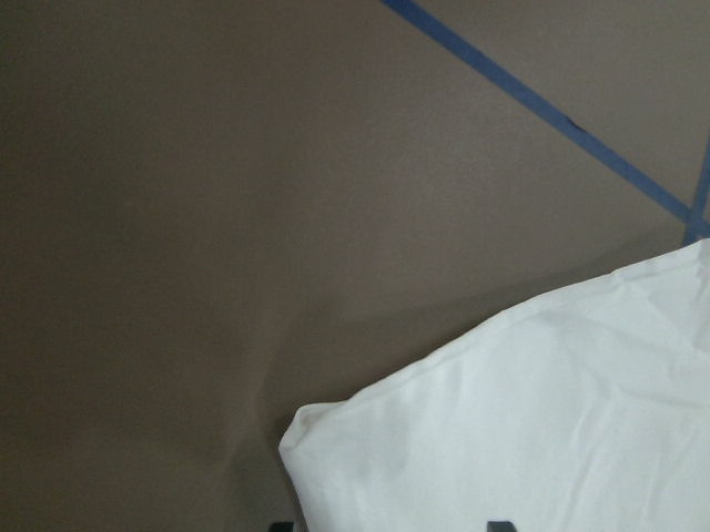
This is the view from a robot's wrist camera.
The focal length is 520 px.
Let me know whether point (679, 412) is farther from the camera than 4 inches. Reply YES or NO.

YES

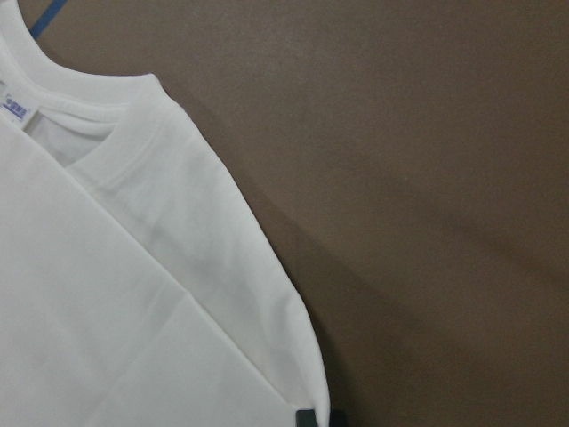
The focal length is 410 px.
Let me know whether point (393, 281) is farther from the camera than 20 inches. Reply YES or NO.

NO

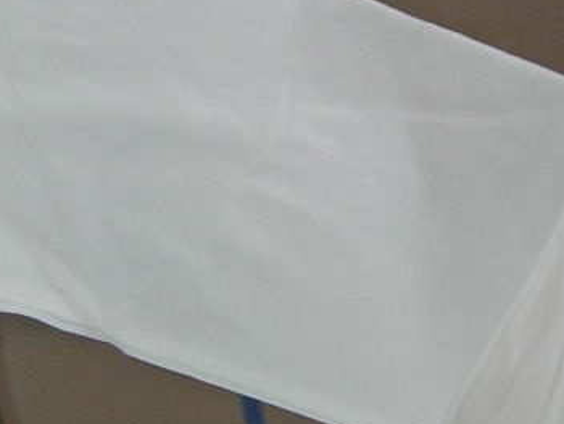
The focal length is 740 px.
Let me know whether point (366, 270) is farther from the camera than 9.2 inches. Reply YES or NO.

YES

